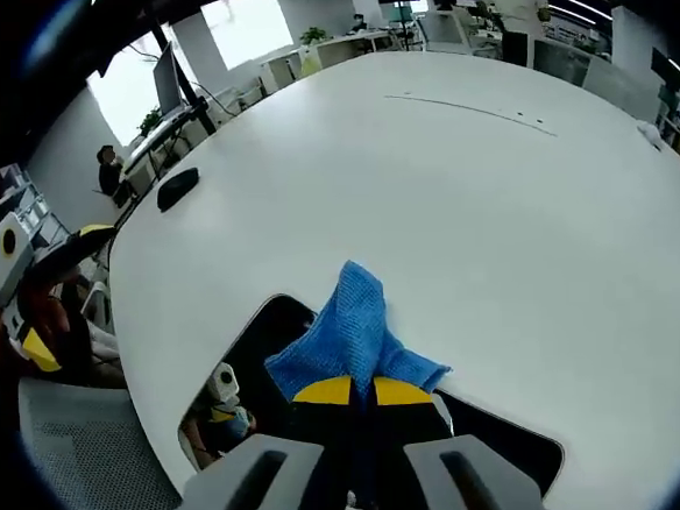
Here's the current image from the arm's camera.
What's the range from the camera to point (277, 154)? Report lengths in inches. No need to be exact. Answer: approximately 13 in
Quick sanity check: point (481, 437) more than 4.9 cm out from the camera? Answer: yes
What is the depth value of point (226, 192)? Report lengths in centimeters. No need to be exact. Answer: approximately 31 cm
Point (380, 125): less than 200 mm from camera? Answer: no
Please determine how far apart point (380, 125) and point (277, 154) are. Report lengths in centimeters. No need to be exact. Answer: approximately 15 cm
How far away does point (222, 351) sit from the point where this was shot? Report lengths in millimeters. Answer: approximately 163 mm
